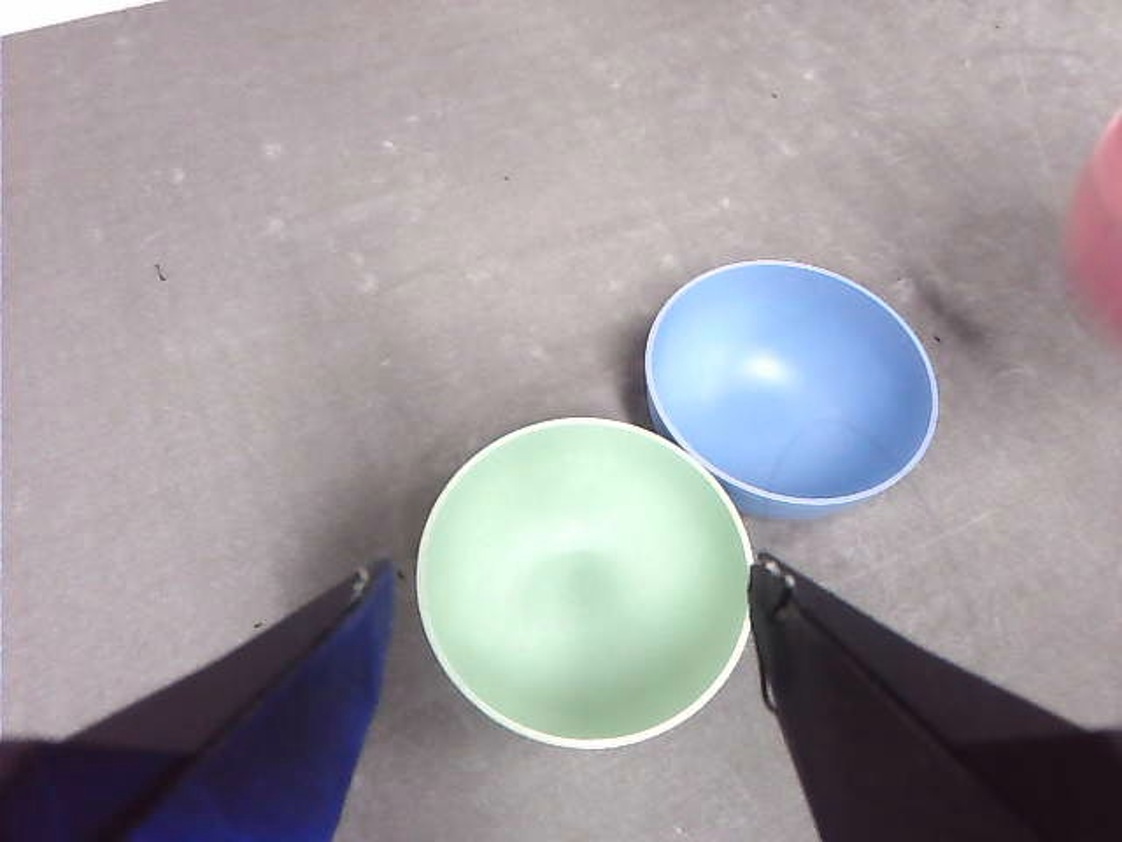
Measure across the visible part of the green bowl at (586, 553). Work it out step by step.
Actual size ≈ 14.9 cm
Opposite edges: (584, 420), (584, 746)
Apparent size = 746 - 420 = 326 px
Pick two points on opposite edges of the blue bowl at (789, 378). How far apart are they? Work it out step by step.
Actual size ≈ 14.9 cm
Opposite edges: (688, 285), (892, 483)
Apparent size = sqrt((892 - 688)^2 + (483 - 285)^2) = 284 px
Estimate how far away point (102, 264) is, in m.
0.523
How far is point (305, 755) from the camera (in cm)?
9.8
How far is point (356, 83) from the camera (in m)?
0.621
